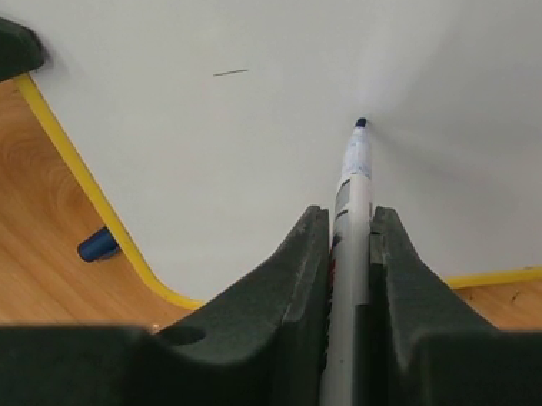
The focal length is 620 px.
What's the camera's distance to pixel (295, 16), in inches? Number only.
6.9
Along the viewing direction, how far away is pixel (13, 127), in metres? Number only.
0.371
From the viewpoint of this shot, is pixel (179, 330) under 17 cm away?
Yep
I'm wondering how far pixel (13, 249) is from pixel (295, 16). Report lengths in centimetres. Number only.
23.9
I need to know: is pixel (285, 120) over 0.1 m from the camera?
Yep
